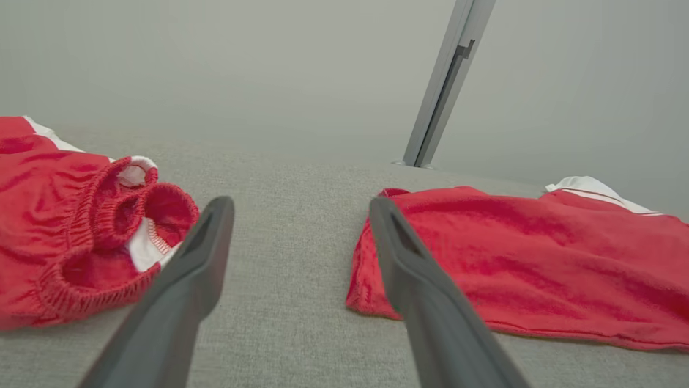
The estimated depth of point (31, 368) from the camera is 165 mm.
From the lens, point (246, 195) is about 325 mm away.
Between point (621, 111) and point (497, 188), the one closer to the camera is point (497, 188).
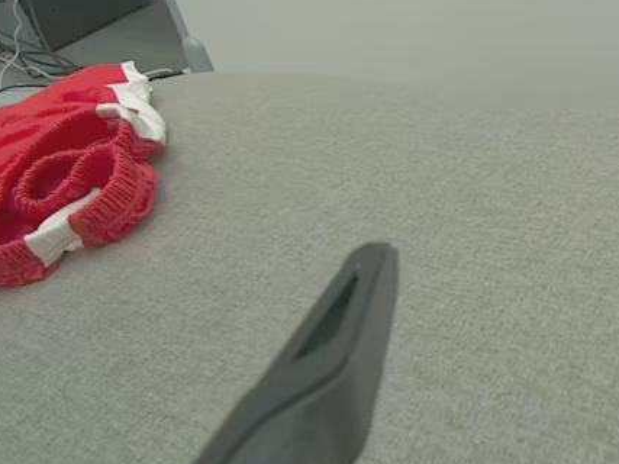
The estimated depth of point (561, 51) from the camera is 713 mm.
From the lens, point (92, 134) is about 449 mm away.
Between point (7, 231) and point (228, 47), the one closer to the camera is point (7, 231).
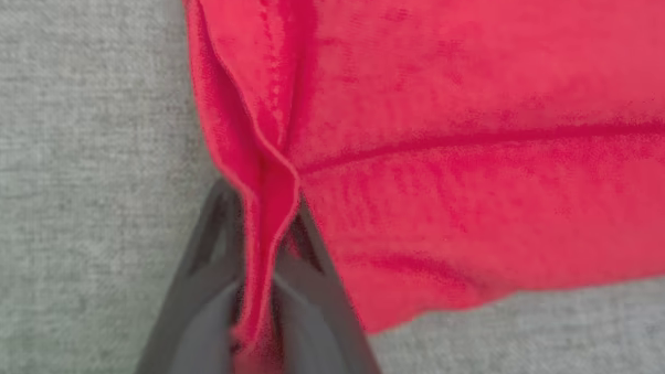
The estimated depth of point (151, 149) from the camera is 98 mm.
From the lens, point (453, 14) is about 114 mm away.
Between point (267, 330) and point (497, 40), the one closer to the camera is point (267, 330).
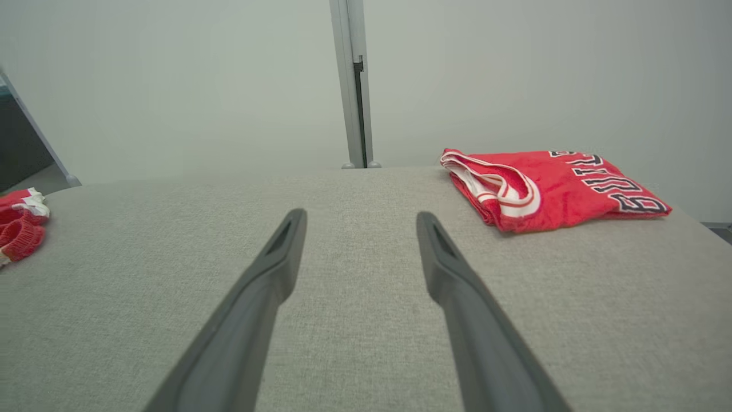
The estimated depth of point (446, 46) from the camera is 581 mm.
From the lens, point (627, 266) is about 241 mm away.
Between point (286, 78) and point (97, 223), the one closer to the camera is point (97, 223).
